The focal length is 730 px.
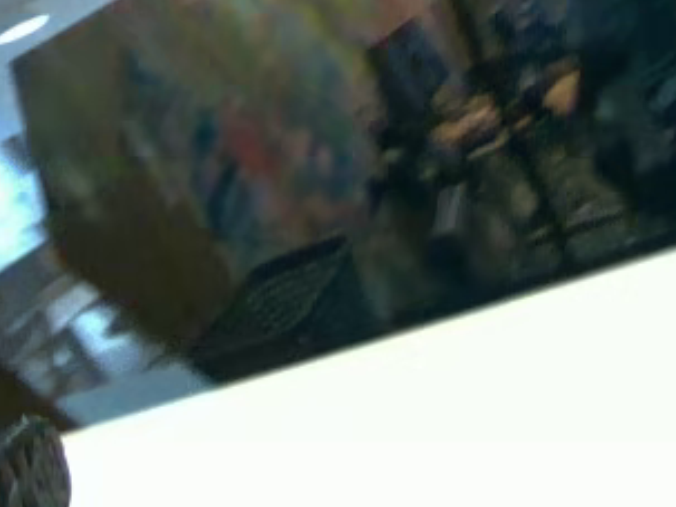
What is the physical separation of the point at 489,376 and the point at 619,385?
0.125 meters

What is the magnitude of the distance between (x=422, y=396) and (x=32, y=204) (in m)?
0.491

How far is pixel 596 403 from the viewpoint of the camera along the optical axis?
69.8 centimetres

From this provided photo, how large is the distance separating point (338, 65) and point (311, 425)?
0.391 metres

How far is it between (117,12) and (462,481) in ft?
1.974

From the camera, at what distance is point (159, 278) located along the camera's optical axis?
0.850m

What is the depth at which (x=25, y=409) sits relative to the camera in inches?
39.83

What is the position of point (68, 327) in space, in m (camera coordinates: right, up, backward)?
(-0.323, -0.087, -0.926)

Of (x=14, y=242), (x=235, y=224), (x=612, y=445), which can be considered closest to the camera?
(x=612, y=445)

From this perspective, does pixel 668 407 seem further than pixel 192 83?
No

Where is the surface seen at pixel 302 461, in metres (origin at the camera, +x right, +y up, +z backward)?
(-0.037, -0.232, -0.844)

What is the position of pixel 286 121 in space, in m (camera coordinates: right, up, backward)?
(-0.049, 0.131, -0.719)

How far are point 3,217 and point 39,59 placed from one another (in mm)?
206

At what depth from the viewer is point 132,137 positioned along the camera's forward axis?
0.782 meters

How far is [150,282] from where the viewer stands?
0.857m

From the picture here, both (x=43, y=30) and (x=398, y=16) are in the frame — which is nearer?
(x=398, y=16)

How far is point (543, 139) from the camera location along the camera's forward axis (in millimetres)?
644

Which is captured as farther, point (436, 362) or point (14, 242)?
point (14, 242)

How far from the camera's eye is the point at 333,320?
0.801m

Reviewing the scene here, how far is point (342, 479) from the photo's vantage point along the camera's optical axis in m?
0.836

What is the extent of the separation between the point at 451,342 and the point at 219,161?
0.987ft

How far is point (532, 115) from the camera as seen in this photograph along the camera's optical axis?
2.094ft

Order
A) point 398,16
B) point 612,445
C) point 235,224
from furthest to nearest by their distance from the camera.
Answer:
point 235,224, point 612,445, point 398,16
